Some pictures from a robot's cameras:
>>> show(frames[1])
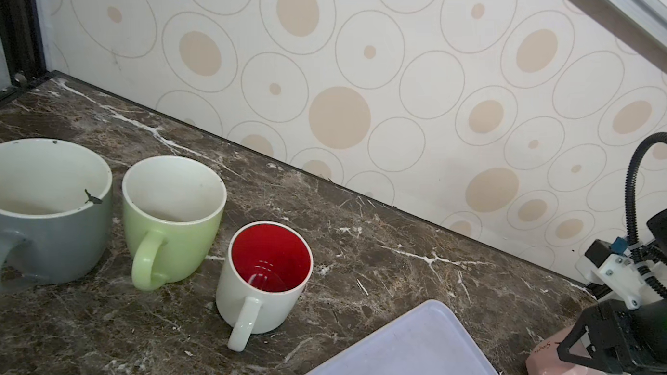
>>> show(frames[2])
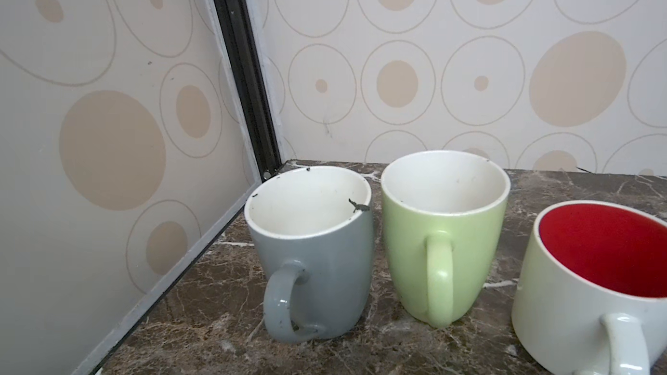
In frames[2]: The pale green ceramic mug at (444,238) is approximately 72 mm in width.
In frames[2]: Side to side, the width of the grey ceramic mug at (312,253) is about 70 mm.
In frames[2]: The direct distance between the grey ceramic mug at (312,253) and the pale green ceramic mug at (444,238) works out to 74 mm.
